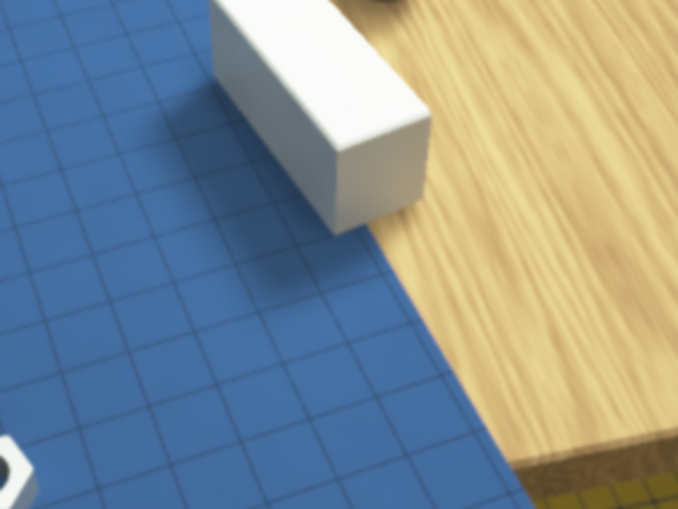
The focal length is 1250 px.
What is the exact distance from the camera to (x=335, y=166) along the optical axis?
44.1cm

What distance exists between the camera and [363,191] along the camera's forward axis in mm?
458

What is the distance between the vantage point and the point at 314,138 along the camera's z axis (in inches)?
17.67

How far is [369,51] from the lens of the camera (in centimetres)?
46.8

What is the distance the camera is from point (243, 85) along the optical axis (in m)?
0.496

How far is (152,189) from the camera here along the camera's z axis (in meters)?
0.483

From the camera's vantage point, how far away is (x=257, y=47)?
0.469m

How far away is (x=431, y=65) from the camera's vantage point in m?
0.539
